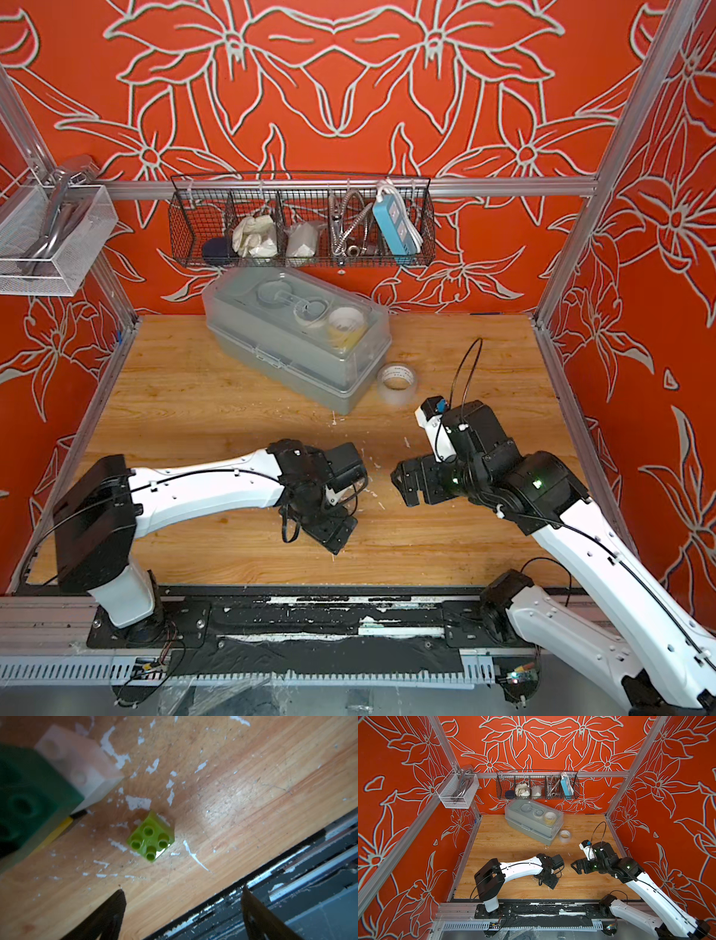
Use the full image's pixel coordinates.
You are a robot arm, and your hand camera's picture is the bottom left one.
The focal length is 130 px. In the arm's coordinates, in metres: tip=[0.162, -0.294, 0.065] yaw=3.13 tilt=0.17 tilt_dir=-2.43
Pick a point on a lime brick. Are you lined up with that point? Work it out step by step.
Lime brick: at (151, 837)
Spot straight below the gripper: (175, 856)
Error right in the image: about -0.022 m
Error up in the image: about 0.035 m
Image right, in the arm's axes = (cos(yaw), sin(yaw)) = (cos(3.13), sin(3.13)) = (-1.000, 0.012)
Image up, in the arm's axes = (-sin(yaw), cos(yaw)) = (-0.012, -1.000)
Move = error right * image right + error up * image up = -0.022 * (-1.000, 0.012) + 0.035 * (-0.012, -1.000) = (0.022, -0.035) m
Goal = tip + move = (0.162, -0.294) + (0.022, -0.035) = (0.184, -0.329) m
Distance to move = sqrt(0.022^2 + (-0.035)^2) = 0.041 m
Lined up (within 0.02 m)? 0.041 >= 0.02, so no
